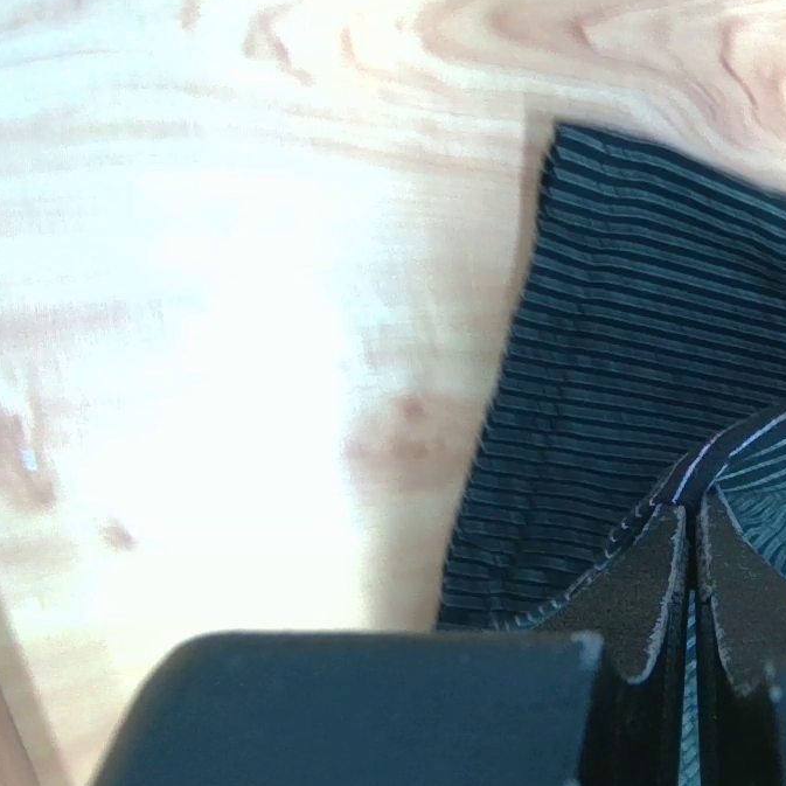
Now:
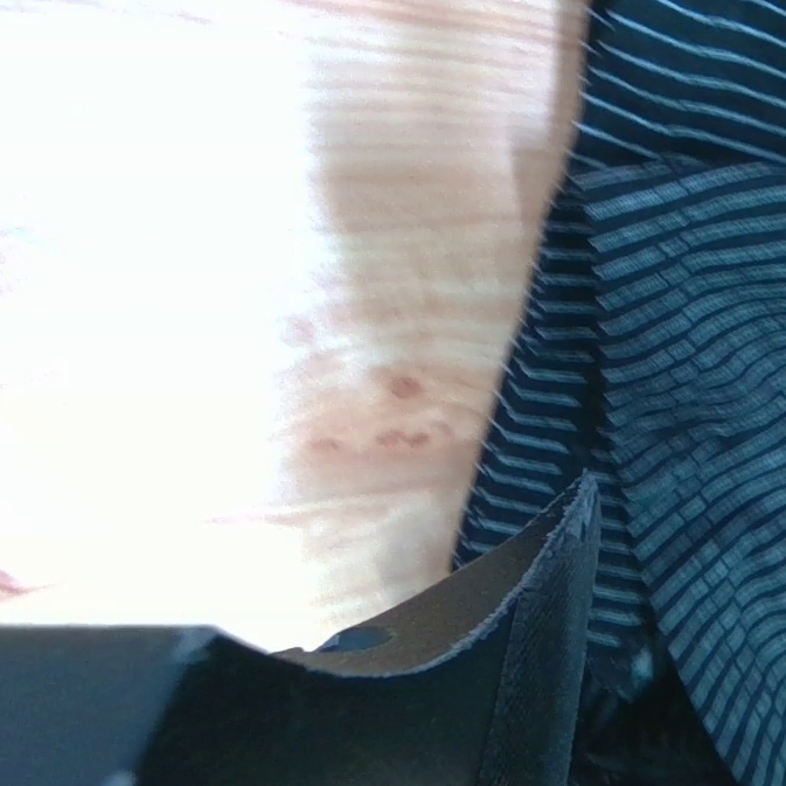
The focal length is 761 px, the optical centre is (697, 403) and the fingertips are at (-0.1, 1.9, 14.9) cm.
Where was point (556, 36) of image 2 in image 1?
[520, 180]
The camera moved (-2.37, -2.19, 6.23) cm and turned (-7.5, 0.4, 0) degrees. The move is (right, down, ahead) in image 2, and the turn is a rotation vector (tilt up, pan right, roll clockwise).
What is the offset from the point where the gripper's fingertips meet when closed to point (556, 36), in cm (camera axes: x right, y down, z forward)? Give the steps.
In image 1: (520, 180)
Lens distortion: small
Corrected for the turn = (520, 180) rotated by (7.5, -0.4, 0) degrees = (506, 66)
Disparity in x = 506 - 556 = -50 px
Pixels from centre = 506 - 697 = -191 px
Depth = (focal length * move right - pixels from centre * move ahead) / disparity = (761 * (-2.37) - (-191) * 6.23) / (-50) = (-1803.57 - (-1189.93)) / (-50) = -613.64 / (-50) = 12.3 cm
Right of the camera = (x - centre x) * depth / focal length = (556 - 697) * 12.3 / 761 = -2.3 cm
Down from the camera = (y - centre y) * depth / focal length = (36 - 403) * 12.3 / 761 = -5.9 cm
From the fingertips = (right, down, depth) - fingertips = (-2.3, -5.9, 12.3) - (-0.1, 1.9, 14.9) = (-2.2, -7.8, -2.6) cm
Would closing now pinch that exact spot? no
